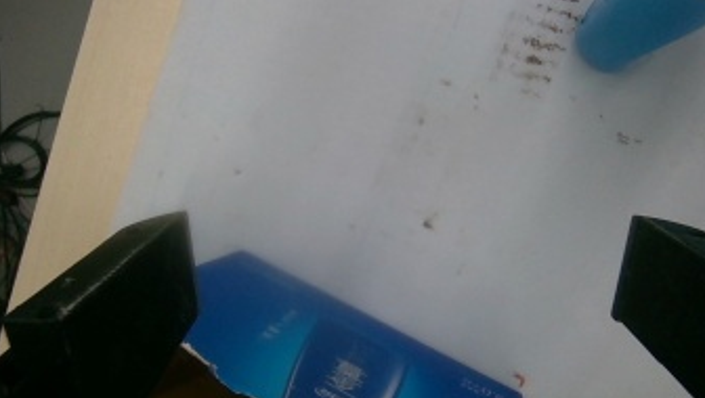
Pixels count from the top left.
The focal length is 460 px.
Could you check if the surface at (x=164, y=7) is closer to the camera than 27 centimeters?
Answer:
No.
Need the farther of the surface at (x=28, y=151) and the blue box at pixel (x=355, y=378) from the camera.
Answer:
The surface at (x=28, y=151).
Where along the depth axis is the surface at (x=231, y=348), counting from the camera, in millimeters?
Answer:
Approx. 232 millimeters.
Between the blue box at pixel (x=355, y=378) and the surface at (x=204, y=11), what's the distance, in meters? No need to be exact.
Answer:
Approx. 0.29 meters.
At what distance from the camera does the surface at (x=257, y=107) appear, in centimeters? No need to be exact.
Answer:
Approx. 36 centimeters.
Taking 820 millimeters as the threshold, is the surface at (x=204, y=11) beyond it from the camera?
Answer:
No.
